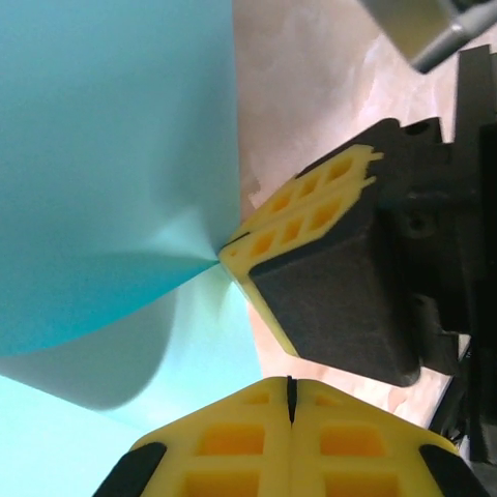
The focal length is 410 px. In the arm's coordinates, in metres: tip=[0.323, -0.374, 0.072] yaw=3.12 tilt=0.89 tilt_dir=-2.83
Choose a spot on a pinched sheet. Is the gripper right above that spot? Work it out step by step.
Pinched sheet: at (89, 155)
Where the gripper would land: (160, 336)
Offset right in the image ≈ -0.018 m
Offset up in the image ≈ 0.056 m
Image right, in the arm's axes = (cos(yaw), sin(yaw)) = (cos(3.12), sin(3.12)) = (-1.000, 0.022)
Image up, in the arm's axes = (-sin(yaw), cos(yaw)) = (-0.022, -1.000)
Move = offset right * image right + offset up * image up = -0.018 * (-1.000, 0.022) + 0.056 * (-0.022, -1.000) = (0.017, -0.056) m
New position = tip + move = (0.323, -0.374) + (0.017, -0.056) = (0.340, -0.430) m
Length of the move = sqrt(0.017^2 + (-0.056)^2) = 0.059 m
Lined up (within 0.02 m)? 0.059 >= 0.02, so no
